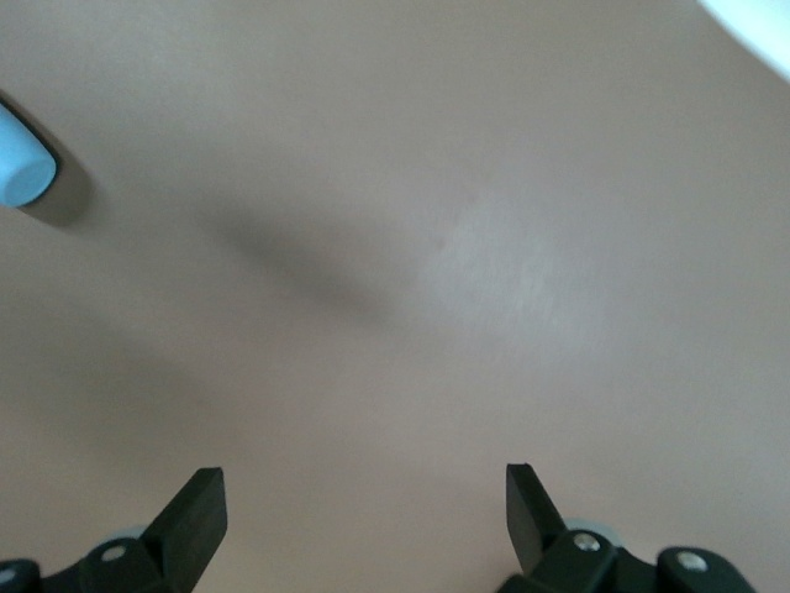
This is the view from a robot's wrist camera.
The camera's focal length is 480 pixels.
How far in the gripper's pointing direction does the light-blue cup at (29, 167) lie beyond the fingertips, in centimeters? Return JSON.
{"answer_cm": 20.9}

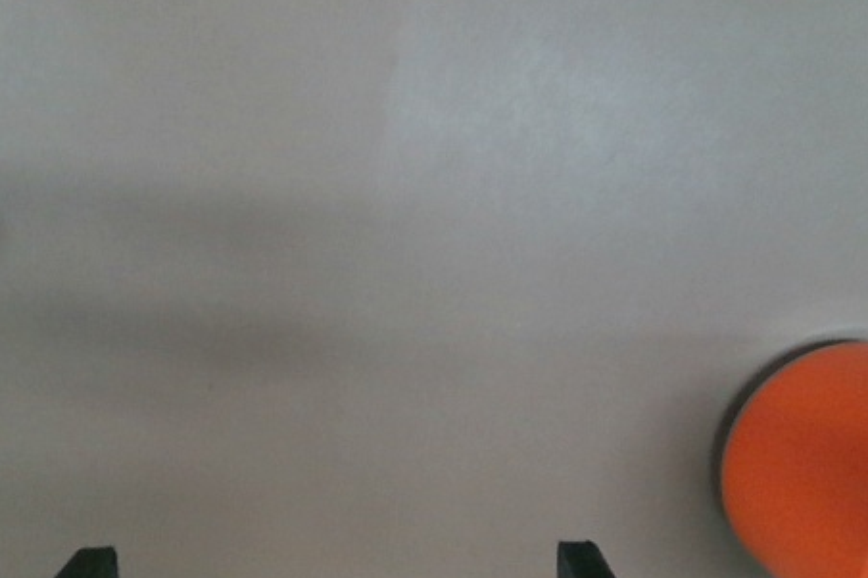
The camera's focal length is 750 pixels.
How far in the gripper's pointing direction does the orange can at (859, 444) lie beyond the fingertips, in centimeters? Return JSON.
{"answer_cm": 23.4}

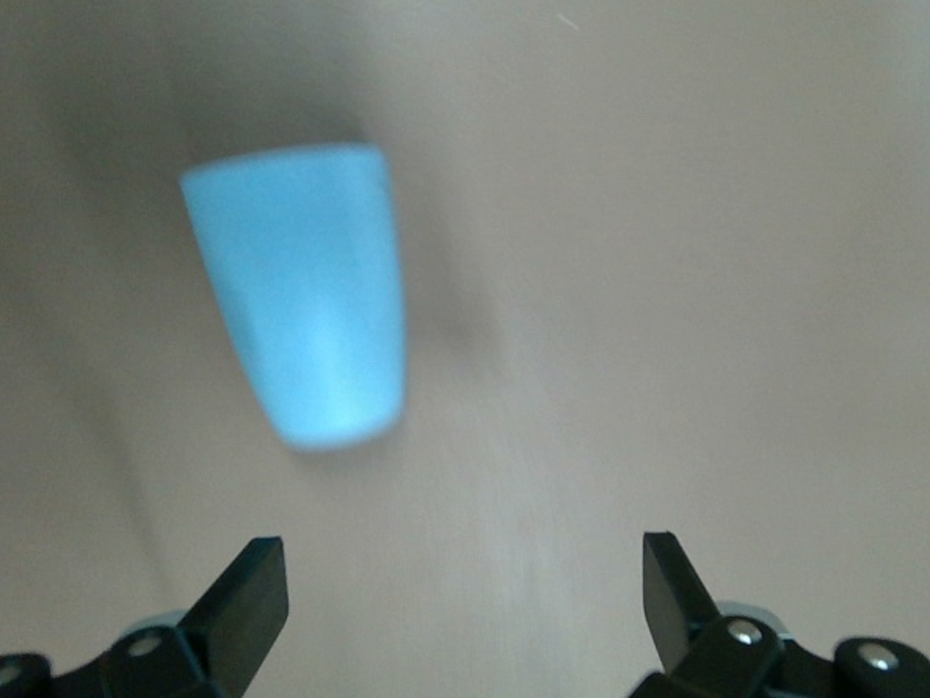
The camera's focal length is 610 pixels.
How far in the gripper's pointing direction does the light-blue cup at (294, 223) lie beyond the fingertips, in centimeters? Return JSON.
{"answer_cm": 5.1}

